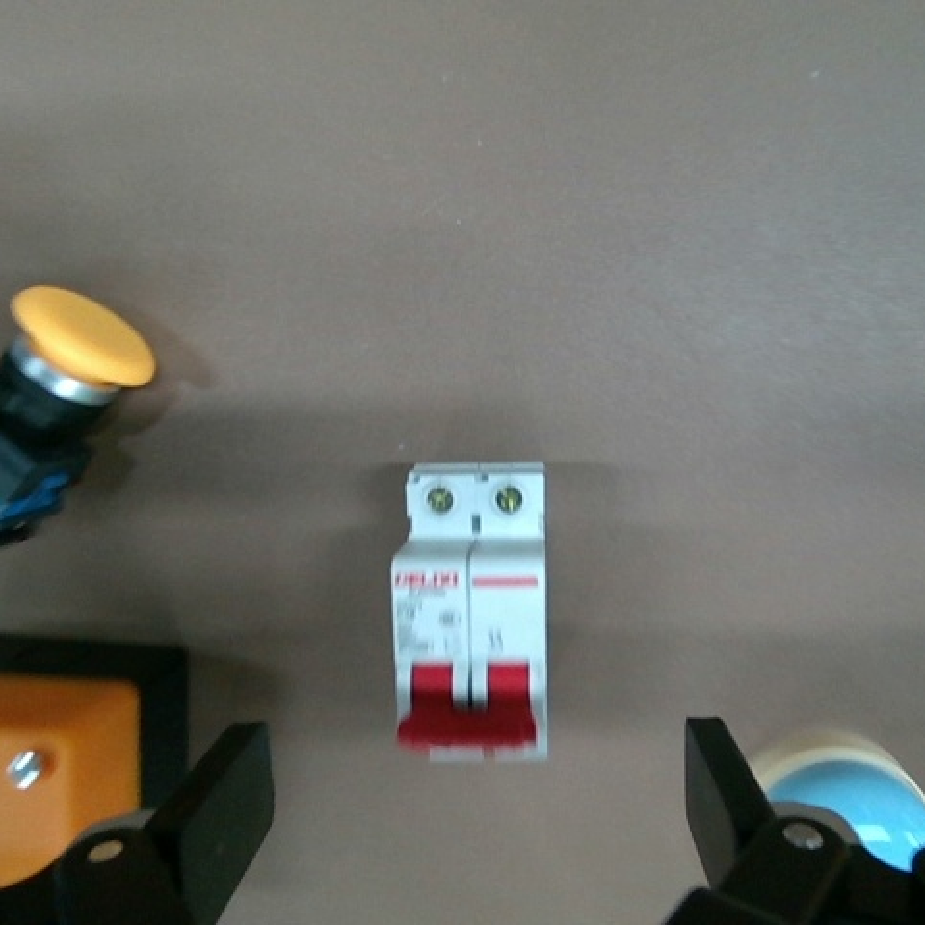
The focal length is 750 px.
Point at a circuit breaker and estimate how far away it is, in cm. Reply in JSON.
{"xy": [469, 577], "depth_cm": 17.2}
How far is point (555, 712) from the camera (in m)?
0.241
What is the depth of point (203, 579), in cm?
24.0
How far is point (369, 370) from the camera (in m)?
0.230
